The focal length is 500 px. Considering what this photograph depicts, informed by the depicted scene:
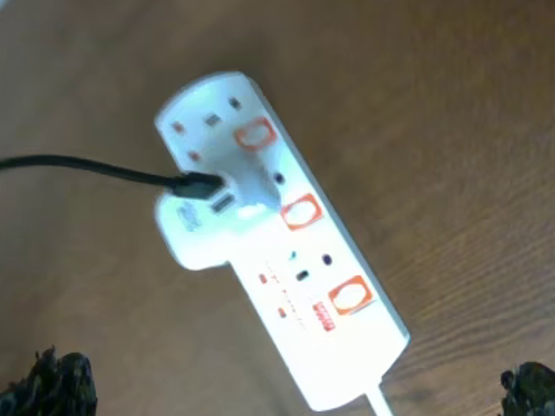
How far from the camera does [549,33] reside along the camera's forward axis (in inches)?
10.29

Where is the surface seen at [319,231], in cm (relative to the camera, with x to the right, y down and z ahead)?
(2.4, 1.3, 28.3)

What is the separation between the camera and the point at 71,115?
39.1 centimetres

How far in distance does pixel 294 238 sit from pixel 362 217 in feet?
0.14

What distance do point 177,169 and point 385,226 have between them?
150mm

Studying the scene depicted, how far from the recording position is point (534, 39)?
264 mm

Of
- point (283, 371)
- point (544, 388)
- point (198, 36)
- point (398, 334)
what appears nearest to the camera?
point (544, 388)

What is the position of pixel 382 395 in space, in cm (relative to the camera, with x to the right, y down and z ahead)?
(5.9, 10.4, 27.9)

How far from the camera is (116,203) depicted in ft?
1.22

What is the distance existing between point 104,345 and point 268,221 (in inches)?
6.77

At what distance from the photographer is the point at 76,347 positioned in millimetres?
380

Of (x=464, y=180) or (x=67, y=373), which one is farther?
(x=464, y=180)

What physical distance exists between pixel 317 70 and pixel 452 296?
0.16 meters

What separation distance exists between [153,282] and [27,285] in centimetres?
11.8

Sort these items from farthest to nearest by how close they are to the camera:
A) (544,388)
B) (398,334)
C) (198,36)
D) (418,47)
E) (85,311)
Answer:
(85,311), (198,36), (418,47), (398,334), (544,388)

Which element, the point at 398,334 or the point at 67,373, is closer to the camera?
the point at 67,373

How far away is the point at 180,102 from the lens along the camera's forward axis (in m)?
0.32

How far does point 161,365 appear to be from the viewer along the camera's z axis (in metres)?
0.35

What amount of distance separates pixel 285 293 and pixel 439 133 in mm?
127

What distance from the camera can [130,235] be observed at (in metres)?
0.36

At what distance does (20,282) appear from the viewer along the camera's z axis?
40.4 cm

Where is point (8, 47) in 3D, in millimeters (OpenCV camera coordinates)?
(-219, -132, 420)
